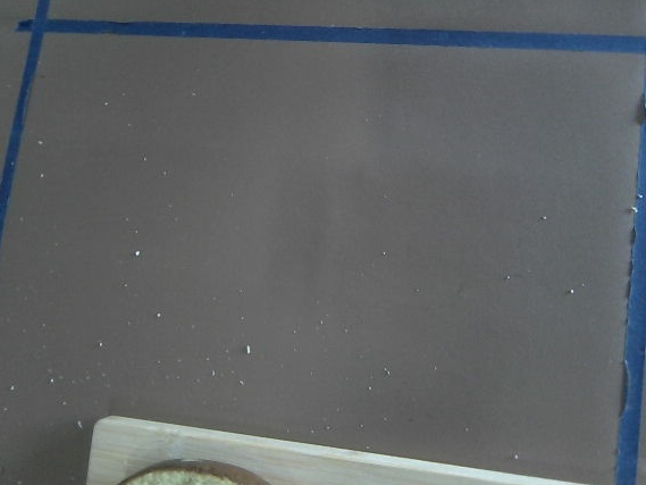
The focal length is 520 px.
Is the surface at [642, 3] more than 53 centimeters from where the picture was taken? (yes/no) no
Is the surface at [588, 89] more than 16 centimeters from where the picture was taken? (yes/no) yes
Is the surface at [493, 379] more than 40 centimeters from where the picture was taken? (yes/no) no
Is the surface at [144, 435] more than 66 centimeters from where the picture was taken? (yes/no) no
Is the surface at [598, 346] more than 20 centimeters from where the picture was taken? (yes/no) yes
Is the surface at [259, 346] more than 52 centimeters from where the picture was taken? (yes/no) no
What distance separates the surface at [602, 201] from the camera? 29.5 centimeters
